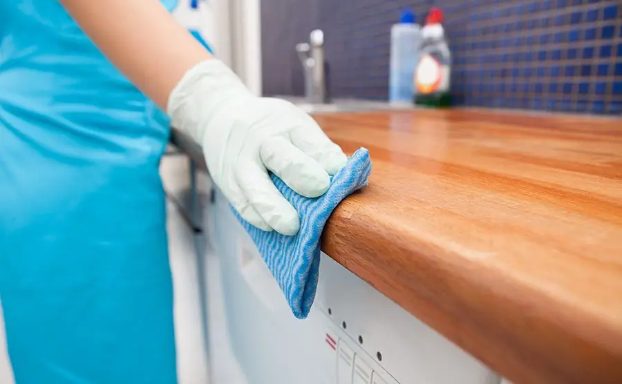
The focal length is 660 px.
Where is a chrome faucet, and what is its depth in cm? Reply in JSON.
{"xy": [314, 67], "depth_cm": 165.9}
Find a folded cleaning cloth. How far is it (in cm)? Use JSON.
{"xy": [307, 242], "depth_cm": 64.3}
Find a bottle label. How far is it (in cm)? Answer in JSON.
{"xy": [430, 75], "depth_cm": 137.0}
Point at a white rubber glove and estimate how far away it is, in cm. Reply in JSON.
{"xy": [253, 144], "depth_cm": 72.5}
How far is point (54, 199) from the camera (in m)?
0.899
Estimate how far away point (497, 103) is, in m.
1.293
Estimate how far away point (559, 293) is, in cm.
53.6
